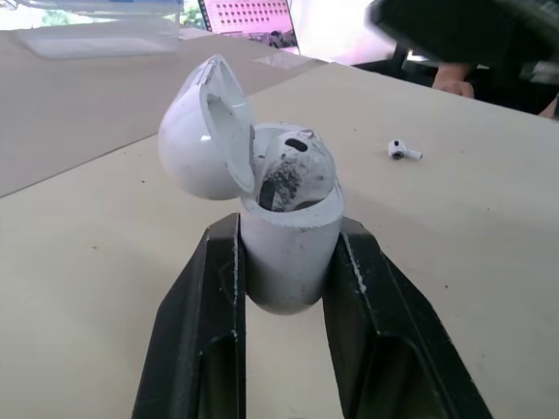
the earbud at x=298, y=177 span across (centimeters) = 1.4
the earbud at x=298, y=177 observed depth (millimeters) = 70
